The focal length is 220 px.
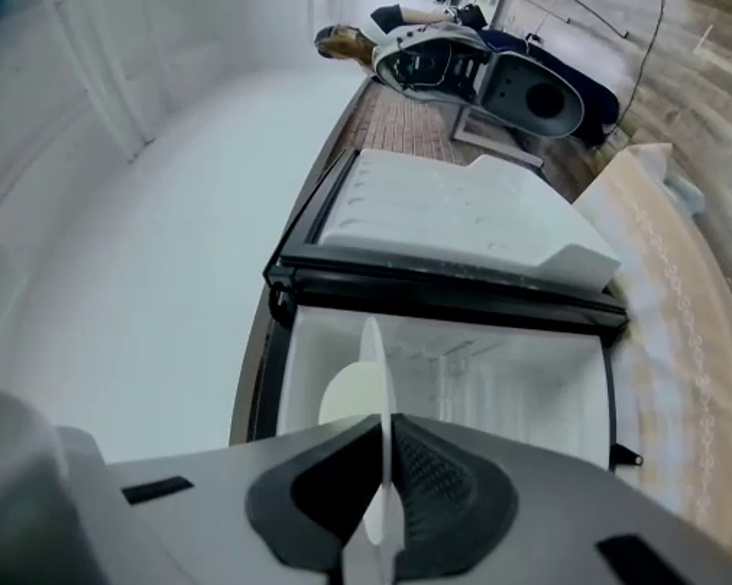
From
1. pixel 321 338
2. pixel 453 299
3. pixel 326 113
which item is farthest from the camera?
pixel 326 113

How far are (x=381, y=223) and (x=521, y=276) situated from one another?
0.172 metres

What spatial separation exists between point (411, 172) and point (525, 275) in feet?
0.948

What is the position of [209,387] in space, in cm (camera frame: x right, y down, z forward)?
(-38.1, 22.0, 43.8)

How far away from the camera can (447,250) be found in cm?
20.1

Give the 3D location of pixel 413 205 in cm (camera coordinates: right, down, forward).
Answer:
(6.7, -12.8, 30.7)

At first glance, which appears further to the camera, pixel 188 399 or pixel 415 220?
pixel 188 399

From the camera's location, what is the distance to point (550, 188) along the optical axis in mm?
333

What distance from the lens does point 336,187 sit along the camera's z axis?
0.309m

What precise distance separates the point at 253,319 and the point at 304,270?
422 millimetres

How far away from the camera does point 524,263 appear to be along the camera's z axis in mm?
204

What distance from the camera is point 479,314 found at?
0.717 ft

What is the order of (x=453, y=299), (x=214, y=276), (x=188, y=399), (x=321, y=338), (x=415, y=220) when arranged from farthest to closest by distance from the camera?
1. (x=214, y=276)
2. (x=188, y=399)
3. (x=415, y=220)
4. (x=321, y=338)
5. (x=453, y=299)

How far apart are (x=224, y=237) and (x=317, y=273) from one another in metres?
0.632

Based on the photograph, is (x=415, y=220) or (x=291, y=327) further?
(x=415, y=220)

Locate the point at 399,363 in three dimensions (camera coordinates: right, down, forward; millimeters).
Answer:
(60, 127, 374)

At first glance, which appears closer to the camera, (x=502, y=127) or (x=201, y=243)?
(x=201, y=243)

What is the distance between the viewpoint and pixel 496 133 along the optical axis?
1.460 metres

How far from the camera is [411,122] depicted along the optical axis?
1413mm

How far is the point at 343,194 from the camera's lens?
1.002 feet

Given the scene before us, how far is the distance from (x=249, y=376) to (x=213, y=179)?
0.817 meters

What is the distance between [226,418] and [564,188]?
6.732ft

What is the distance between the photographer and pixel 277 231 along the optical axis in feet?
2.154
